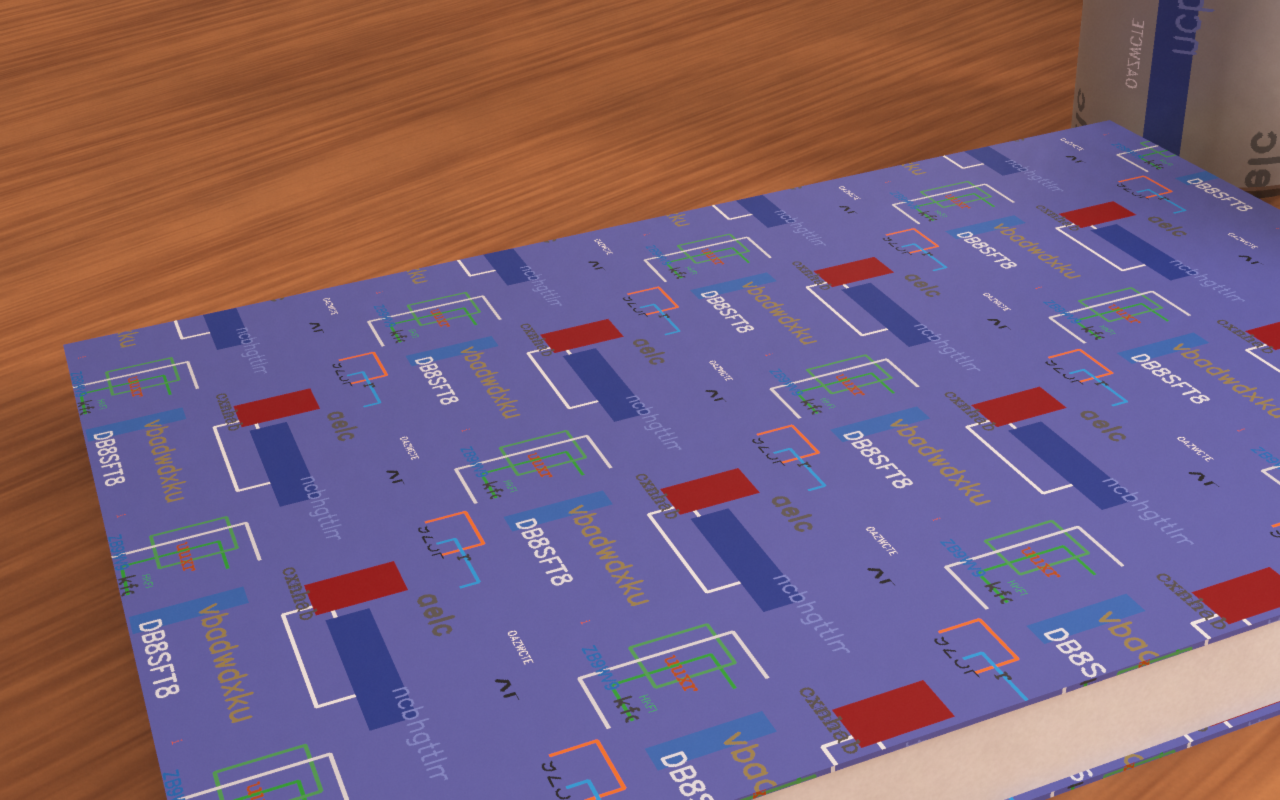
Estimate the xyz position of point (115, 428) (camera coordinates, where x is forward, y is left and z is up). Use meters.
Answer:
(0.283, 0.091, -0.005)

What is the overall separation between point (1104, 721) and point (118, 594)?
0.160 metres

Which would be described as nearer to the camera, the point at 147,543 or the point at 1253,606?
the point at 1253,606

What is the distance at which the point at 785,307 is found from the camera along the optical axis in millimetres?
310

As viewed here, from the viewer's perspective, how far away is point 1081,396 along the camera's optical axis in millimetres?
277

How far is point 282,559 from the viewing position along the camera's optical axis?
247 millimetres

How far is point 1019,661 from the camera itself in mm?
220

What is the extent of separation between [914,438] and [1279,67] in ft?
0.528

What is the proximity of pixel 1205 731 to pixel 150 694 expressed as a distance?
0.148 metres

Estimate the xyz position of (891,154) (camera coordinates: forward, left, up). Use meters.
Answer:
(0.421, -0.065, 0.063)

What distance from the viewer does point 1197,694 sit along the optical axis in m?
0.229

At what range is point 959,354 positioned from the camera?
292 mm

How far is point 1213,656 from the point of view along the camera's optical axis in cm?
22.7

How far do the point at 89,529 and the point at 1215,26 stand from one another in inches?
10.25

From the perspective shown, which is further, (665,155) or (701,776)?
(665,155)

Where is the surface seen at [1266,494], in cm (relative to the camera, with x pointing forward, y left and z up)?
(25.0, -9.6, -1.4)

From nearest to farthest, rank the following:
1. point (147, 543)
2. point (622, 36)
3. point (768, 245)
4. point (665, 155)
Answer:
point (147, 543) < point (768, 245) < point (665, 155) < point (622, 36)

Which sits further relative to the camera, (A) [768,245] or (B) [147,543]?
(A) [768,245]

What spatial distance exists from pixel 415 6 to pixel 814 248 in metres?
0.264

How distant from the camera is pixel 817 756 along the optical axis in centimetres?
20.6

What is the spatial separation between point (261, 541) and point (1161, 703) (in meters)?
0.134

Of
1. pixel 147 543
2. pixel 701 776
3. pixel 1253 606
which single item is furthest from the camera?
pixel 147 543

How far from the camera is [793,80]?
0.471 meters
